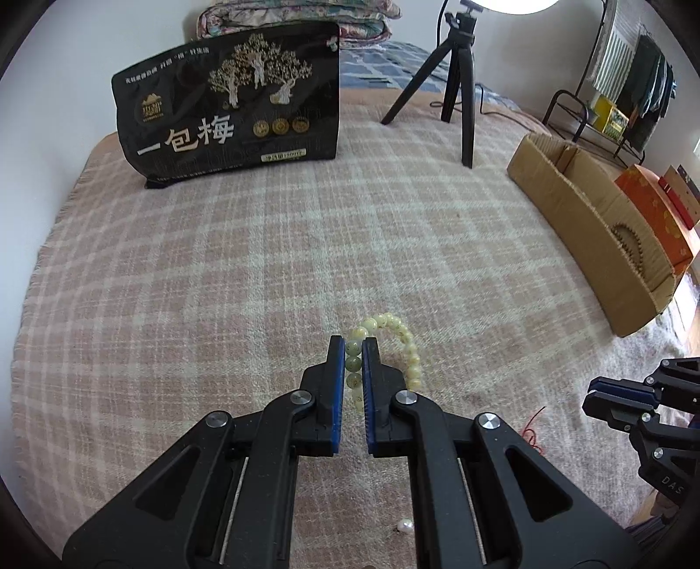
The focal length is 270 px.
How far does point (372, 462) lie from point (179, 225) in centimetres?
24.1

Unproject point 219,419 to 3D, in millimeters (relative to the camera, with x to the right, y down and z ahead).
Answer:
(-39, 43, 65)

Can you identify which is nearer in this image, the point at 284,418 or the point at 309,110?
the point at 284,418

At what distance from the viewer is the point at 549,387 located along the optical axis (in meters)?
0.15

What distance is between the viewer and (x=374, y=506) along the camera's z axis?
0.366ft

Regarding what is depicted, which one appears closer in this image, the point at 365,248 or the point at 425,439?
the point at 425,439

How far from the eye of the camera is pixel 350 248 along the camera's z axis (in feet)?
0.67

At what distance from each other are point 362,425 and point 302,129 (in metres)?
0.25

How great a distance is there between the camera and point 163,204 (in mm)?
221

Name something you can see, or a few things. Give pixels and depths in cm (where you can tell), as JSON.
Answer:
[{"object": "pale yellow bead bracelet", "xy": [396, 346]}, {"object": "checked blanket", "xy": [245, 262], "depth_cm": 19.2}]

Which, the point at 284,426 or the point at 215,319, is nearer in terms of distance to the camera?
the point at 284,426

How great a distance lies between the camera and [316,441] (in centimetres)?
6.6

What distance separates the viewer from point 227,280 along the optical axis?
0.597 feet

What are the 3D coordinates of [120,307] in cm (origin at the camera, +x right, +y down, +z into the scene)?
(-18.8, 2.6, 15.8)

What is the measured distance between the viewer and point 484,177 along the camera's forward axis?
28.1cm

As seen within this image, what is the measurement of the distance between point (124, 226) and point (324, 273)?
223 millimetres

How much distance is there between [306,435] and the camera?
0.07 meters

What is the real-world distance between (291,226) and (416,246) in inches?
4.02
